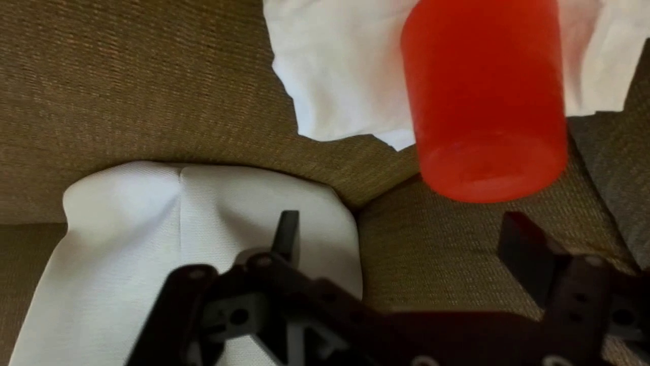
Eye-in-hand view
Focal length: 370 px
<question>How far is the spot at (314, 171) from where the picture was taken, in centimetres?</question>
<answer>Approximately 38.5 centimetres</answer>
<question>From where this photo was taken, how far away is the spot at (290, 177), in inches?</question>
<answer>Approximately 15.2 inches</answer>
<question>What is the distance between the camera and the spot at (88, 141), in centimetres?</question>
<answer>Approximately 31.8 centimetres</answer>
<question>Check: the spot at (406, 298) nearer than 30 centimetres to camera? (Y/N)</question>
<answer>N</answer>
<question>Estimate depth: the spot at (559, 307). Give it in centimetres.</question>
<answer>Approximately 8.8 centimetres</answer>
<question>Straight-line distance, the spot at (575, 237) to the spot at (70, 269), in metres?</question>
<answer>Approximately 0.464 metres</answer>
